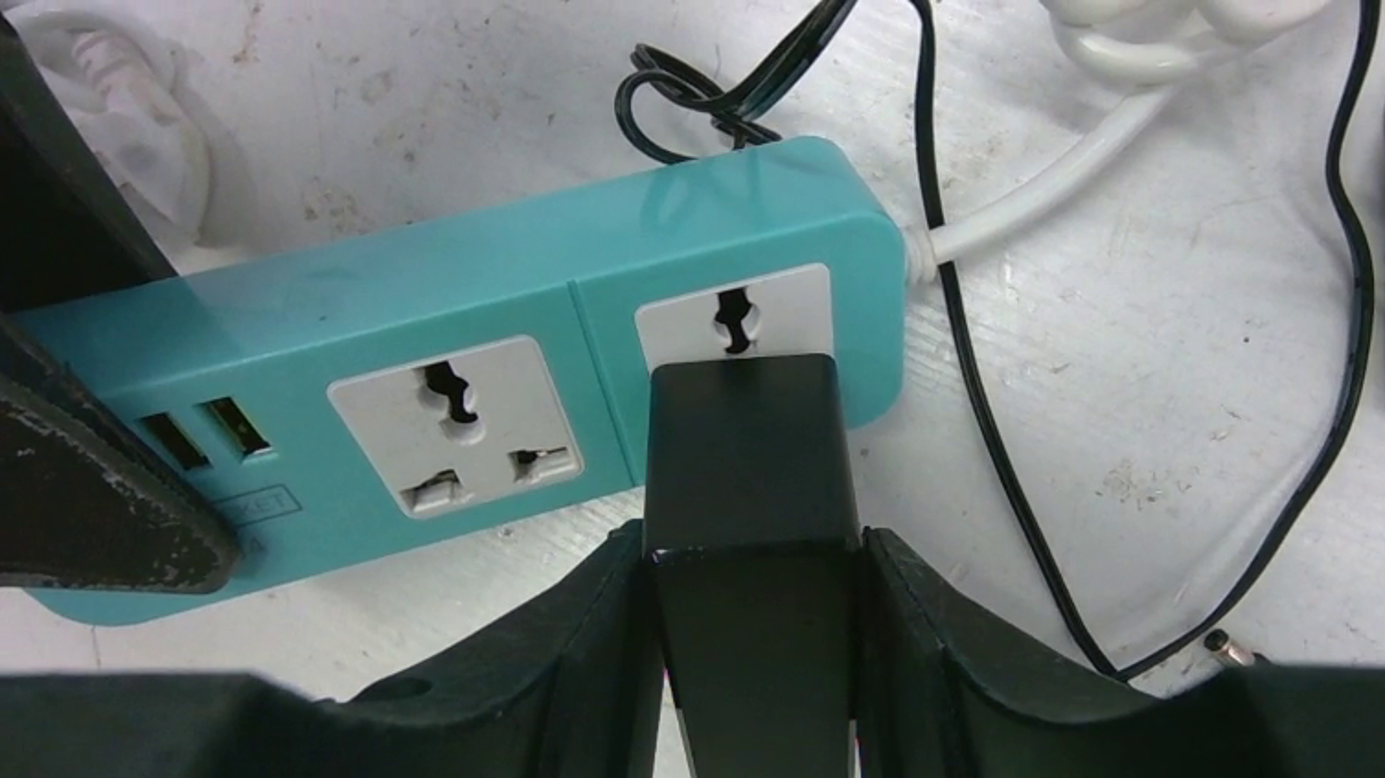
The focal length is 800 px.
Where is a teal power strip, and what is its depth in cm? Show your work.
Location: (225, 354)
Endpoints: (158, 449), (904, 280)
Size in the image = sqrt((904 - 158)^2 + (449 - 280)^2) = 765 px
Physical size ≈ 12.2 cm
Depth = focal length * physical size / size in the image = 800 * 12.2 / 765 = 12.8 cm
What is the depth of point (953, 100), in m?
0.177
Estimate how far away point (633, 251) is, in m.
0.128
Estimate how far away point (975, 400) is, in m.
0.179
